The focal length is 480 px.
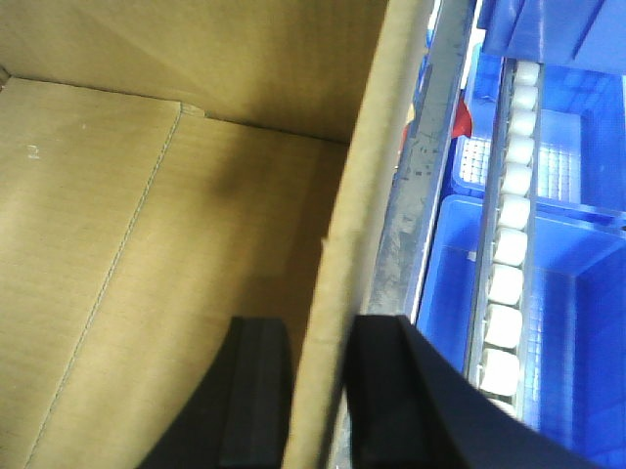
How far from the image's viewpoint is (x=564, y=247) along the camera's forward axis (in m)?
0.89

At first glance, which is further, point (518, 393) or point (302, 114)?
point (518, 393)

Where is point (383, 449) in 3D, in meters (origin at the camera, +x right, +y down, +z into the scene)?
(0.011, 0.035, 0.073)

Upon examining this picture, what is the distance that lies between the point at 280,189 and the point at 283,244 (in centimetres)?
3.8

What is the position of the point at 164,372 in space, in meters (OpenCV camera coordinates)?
(-0.081, 0.085, 0.267)

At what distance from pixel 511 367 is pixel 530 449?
13.60 inches

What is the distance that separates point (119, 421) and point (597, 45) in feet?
1.71

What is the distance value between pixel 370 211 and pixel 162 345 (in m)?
0.22

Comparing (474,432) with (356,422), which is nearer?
(474,432)

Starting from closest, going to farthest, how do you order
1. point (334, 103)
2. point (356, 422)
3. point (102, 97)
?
point (356, 422), point (334, 103), point (102, 97)

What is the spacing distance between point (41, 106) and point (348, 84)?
0.23 meters

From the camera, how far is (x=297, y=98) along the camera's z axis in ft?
0.91

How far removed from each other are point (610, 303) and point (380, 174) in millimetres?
955

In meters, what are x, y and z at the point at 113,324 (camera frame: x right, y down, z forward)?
(-0.115, 0.062, 0.281)

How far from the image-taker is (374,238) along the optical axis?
10.3 centimetres

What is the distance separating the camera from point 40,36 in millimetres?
288

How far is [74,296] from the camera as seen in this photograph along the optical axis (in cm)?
28.8

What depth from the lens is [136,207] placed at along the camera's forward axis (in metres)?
0.31

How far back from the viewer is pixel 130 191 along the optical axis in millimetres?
315

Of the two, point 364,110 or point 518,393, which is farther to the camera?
point 518,393

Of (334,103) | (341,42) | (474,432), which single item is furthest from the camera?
(334,103)

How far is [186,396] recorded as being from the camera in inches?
10.33

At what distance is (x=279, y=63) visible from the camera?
0.24m
